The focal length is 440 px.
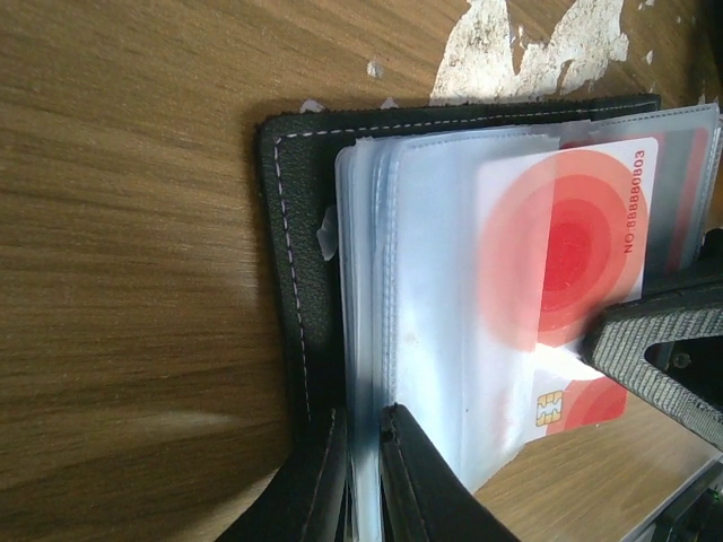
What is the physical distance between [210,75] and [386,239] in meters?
0.039

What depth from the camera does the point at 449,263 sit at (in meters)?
0.093

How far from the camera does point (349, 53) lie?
8.1 cm

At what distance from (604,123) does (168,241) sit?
11.5 centimetres

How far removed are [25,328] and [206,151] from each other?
0.036 meters

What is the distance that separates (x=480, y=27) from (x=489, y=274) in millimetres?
56

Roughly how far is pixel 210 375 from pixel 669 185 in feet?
0.448

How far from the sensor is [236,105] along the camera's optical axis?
0.071 m

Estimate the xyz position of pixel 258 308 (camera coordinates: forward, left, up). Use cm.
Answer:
(8.2, 1.9, -0.6)

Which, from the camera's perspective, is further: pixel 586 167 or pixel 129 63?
pixel 586 167

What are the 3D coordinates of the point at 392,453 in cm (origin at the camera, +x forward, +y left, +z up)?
(7.5, -0.6, -3.0)

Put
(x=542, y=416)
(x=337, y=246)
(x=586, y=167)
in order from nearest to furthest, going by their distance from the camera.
(x=337, y=246) → (x=586, y=167) → (x=542, y=416)

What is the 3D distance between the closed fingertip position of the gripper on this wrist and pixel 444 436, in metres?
0.024

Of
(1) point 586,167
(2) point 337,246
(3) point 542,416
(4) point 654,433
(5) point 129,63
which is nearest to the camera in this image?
(5) point 129,63

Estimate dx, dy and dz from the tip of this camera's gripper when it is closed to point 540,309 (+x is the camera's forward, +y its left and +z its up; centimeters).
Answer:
(2.2, -4.7, 2.5)

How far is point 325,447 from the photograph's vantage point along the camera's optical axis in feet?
0.243

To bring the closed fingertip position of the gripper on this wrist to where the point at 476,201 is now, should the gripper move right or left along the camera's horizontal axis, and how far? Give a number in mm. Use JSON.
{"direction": "right", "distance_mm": 24}

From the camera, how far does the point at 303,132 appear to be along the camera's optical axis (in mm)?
75

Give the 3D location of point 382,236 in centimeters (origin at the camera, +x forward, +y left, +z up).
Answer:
(8.0, -0.4, 0.7)

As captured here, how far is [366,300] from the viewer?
84mm

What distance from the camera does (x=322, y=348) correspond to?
0.088 metres

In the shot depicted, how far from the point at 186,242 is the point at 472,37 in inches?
3.04

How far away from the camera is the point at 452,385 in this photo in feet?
0.341

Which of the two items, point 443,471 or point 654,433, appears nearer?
point 443,471

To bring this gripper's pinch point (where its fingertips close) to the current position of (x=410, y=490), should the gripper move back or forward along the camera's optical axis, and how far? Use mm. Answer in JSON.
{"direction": "back", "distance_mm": 34}

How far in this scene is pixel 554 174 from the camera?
4.19 inches
